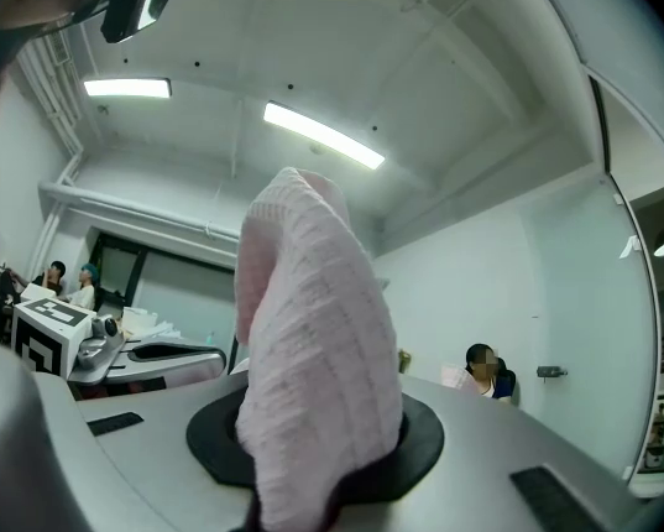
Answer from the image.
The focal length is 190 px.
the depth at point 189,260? 232 centimeters
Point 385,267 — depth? 303 centimeters
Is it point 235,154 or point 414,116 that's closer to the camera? point 414,116
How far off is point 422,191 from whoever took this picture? 254 centimeters
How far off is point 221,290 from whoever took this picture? 244 centimeters
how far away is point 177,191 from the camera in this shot 212 centimeters
